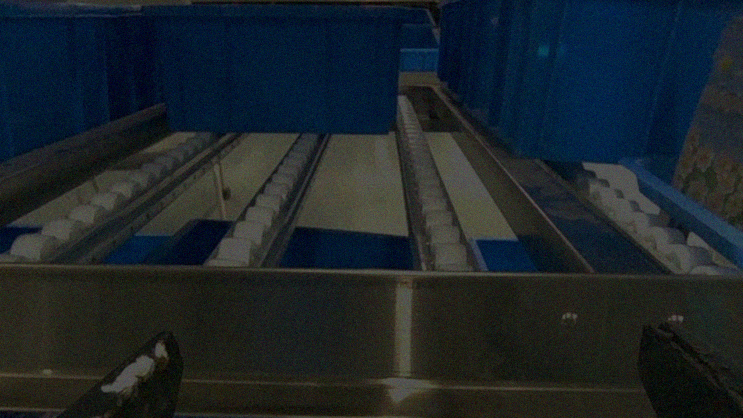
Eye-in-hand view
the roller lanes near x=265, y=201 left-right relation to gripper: Left
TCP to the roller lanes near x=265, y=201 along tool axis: 375 mm
